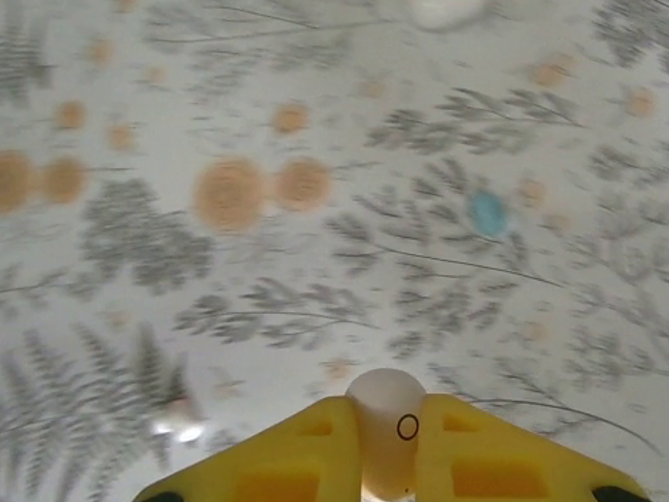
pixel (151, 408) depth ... 12.2in
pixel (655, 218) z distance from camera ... 10.0in
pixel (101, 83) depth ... 13.3in
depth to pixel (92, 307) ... 12.8in
